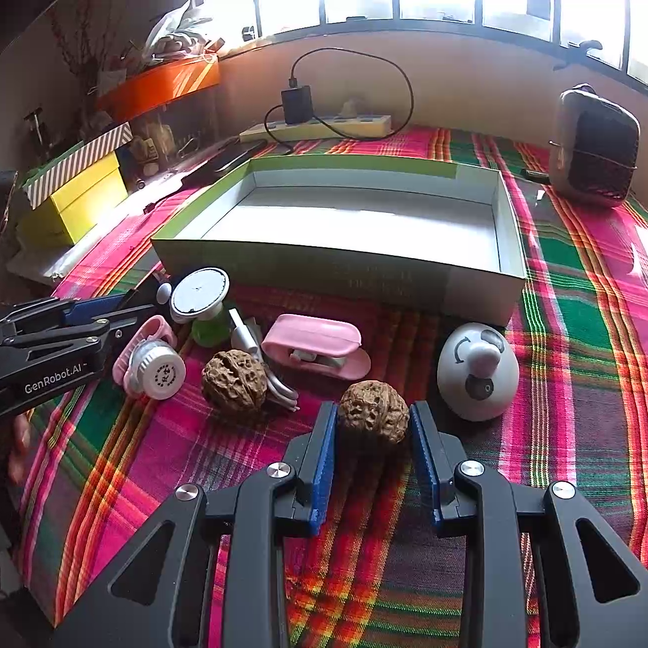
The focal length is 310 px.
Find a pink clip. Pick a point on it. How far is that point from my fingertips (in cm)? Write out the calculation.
Where the fingertips would meet: at (373, 418), depth ≈ 12.9 cm
Pink clip: at (318, 344), depth ≈ 12.7 cm
Ahead = object depth − fingertip depth = 12.7 − 12.9 = -0.2 cm
Right of the fingertips ≈ -2.3 cm
Down from the fingertips ≈ -3.2 cm
Straight-line distance = √(ahead² + right² + down²) = √((-0.2)² + (-2.3)² + (-3.2)²) = 3.9 cm
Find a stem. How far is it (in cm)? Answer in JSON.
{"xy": [199, 294], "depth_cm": 13.8}
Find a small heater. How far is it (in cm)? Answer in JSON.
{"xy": [594, 147], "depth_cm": 21.5}
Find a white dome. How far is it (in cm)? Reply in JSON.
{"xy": [477, 372], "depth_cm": 11.8}
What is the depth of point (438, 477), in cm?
7.4
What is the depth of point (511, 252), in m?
0.165
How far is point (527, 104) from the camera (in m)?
0.373
